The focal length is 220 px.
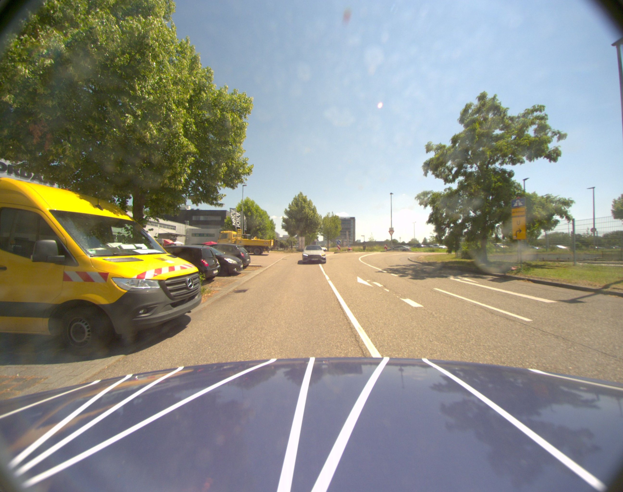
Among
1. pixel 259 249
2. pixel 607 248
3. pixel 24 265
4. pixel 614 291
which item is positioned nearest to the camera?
pixel 24 265

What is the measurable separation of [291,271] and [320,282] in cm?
395

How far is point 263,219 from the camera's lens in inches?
1785

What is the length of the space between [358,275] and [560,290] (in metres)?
7.27

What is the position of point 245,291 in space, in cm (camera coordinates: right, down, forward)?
(-248, 160, 808)

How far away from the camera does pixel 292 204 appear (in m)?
38.0

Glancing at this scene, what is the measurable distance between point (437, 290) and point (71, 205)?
32.5 ft

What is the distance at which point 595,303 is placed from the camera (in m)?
5.77

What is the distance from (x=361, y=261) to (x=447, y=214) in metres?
8.49

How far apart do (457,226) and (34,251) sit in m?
17.0

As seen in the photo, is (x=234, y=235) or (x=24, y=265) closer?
(x=24, y=265)

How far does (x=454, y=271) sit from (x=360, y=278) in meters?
5.24

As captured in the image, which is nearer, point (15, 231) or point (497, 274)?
point (15, 231)

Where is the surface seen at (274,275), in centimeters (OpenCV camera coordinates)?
(-207, 146, 1193)

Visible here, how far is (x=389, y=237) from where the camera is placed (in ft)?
100

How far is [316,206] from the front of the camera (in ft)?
125

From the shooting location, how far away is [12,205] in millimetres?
3104

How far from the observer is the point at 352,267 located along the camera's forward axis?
15.2 meters

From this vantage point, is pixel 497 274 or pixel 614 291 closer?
pixel 614 291

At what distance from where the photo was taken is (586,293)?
6.31 meters

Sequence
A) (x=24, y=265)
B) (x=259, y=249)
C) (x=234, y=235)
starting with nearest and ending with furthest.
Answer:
(x=24, y=265) → (x=259, y=249) → (x=234, y=235)

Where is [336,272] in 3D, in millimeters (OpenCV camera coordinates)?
(1445, 1413, 13155)

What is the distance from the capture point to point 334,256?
25.1 meters
